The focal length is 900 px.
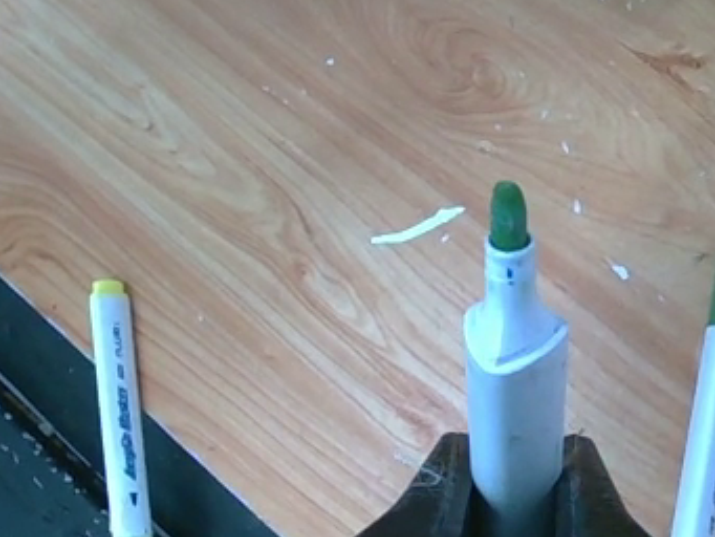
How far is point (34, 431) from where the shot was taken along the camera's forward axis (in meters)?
0.36

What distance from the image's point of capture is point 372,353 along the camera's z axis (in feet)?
1.01

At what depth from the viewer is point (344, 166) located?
0.33 meters

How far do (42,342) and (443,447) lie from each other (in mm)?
264

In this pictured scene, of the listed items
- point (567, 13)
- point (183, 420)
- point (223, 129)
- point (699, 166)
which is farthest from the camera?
point (223, 129)

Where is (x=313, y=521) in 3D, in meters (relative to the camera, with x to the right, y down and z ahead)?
(-0.014, 0.083, 0.302)

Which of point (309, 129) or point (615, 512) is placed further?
point (309, 129)

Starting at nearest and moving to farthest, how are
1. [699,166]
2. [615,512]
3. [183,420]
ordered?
[615,512]
[699,166]
[183,420]

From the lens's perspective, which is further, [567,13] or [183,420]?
[183,420]

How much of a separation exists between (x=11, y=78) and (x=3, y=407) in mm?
132

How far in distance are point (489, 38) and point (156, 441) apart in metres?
0.18

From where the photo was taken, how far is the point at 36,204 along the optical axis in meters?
0.38

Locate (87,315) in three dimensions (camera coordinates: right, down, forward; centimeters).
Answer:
(-9.6, 1.8, 36.0)

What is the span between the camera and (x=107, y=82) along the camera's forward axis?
15.00 inches

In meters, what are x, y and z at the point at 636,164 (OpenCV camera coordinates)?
(0.089, -0.034, 0.282)

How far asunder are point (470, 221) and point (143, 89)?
0.14m

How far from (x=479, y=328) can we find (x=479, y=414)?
1.2 cm

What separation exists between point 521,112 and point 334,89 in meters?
0.07

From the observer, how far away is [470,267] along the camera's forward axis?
0.30m

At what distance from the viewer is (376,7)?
1.109 ft

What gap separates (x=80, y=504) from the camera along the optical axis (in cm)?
34.3

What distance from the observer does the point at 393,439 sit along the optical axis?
29.6cm

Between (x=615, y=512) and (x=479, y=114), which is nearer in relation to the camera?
(x=615, y=512)
